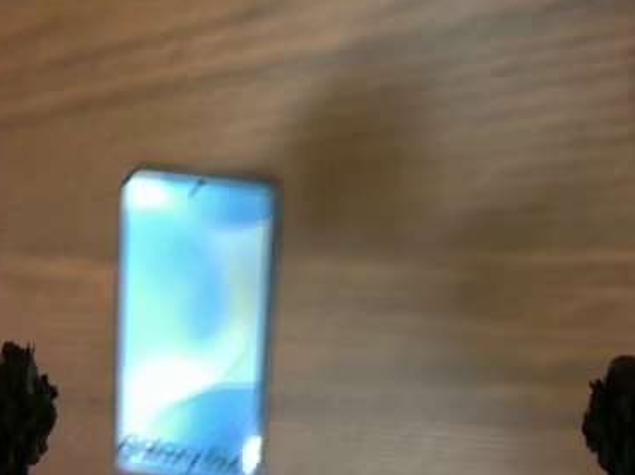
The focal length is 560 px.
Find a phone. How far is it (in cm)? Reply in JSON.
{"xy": [198, 221], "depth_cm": 26.2}
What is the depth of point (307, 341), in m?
0.28
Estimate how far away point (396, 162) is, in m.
0.26
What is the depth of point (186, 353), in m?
0.27
